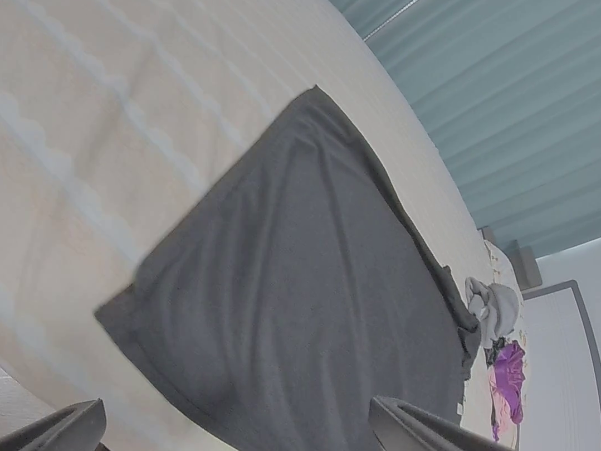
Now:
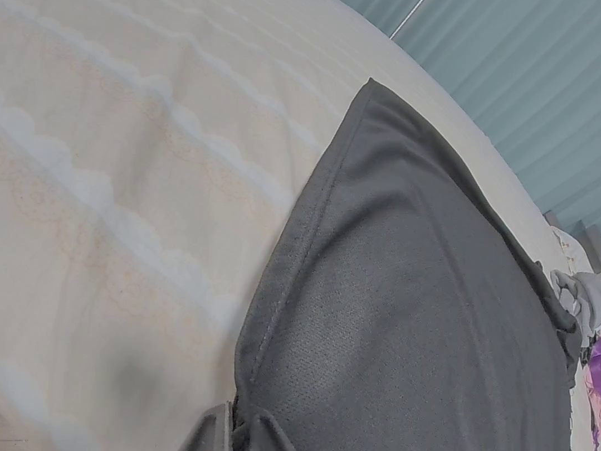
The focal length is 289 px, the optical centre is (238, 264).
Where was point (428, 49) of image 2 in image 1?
[404, 53]
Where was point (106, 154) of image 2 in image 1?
[71, 138]
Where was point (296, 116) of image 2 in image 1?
[229, 116]
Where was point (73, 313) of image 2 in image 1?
[39, 247]
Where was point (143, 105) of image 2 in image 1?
[103, 99]
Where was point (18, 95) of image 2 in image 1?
[7, 81]
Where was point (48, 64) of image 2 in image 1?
[32, 54]
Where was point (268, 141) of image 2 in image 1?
[198, 137]
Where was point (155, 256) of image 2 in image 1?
[97, 216]
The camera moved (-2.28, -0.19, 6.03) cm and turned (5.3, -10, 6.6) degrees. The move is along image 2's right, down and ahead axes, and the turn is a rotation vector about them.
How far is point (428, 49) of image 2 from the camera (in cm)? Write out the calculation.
In image 1: (404, 53)
Lens distortion: too large to triangulate
Depth ~ 101.8 cm
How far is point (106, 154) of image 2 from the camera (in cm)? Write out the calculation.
In image 1: (71, 138)
Lens distortion: too large to triangulate
Depth ~ 12.3 cm
